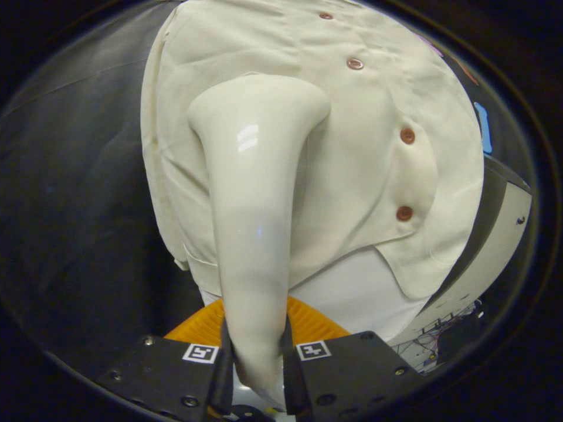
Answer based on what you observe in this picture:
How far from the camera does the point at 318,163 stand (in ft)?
0.49

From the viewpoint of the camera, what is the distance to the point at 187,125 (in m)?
0.14

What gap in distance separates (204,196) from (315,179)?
4.00 inches

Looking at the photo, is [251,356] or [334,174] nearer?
[251,356]

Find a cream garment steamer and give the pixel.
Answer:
(254, 199)

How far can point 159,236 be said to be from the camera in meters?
0.31

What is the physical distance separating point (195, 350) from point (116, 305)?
0.36 metres

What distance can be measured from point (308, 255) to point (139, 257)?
1.036 feet

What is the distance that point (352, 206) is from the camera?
0.16m

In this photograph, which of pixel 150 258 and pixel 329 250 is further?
pixel 150 258

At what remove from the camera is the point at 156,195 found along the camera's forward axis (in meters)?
0.19

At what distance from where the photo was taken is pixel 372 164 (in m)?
0.14

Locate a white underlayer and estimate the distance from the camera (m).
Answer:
[360,293], 0.194 m

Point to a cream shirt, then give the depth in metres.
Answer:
[377,152], 0.136 metres

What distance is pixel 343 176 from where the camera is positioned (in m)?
0.15

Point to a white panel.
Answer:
[501, 234]

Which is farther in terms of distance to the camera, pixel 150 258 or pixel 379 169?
pixel 150 258

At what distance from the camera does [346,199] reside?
157mm

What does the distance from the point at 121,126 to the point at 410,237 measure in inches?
17.87

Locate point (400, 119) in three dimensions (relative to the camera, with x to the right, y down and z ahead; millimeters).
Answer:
(104, -89, 122)

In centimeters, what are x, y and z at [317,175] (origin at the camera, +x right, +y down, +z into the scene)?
(3.0, -3.3, 15.4)
